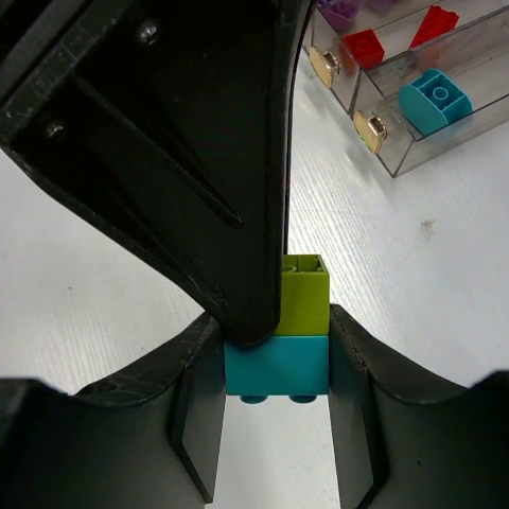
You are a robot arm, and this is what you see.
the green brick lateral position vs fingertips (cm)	0.8 to the right
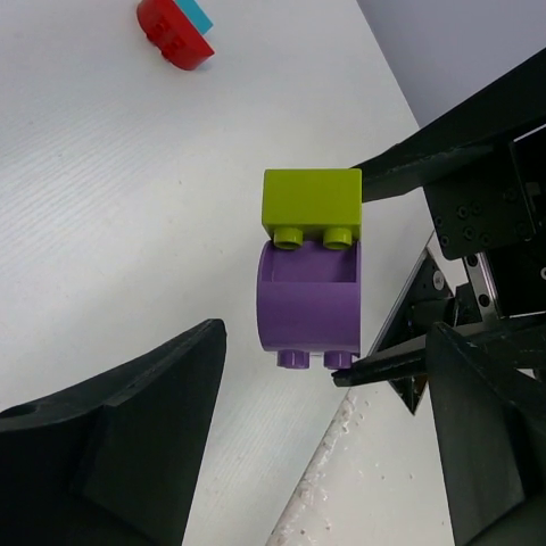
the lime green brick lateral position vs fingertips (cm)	0.2 to the left
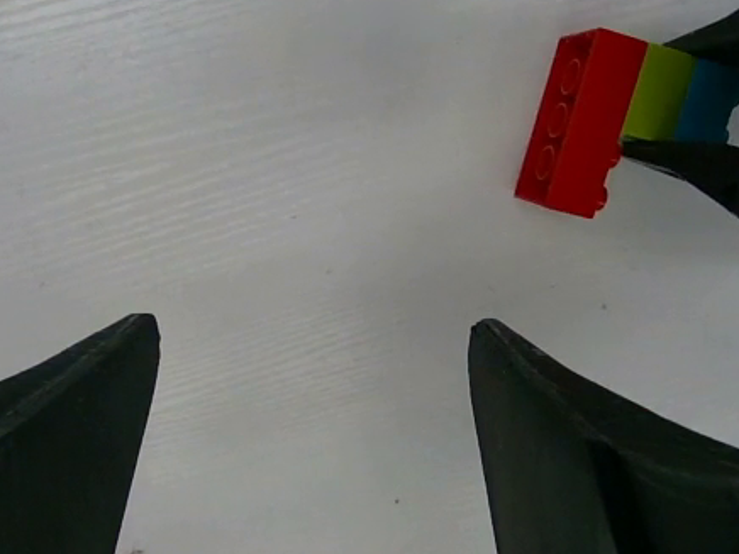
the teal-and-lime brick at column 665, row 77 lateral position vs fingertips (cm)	12.0 to the right
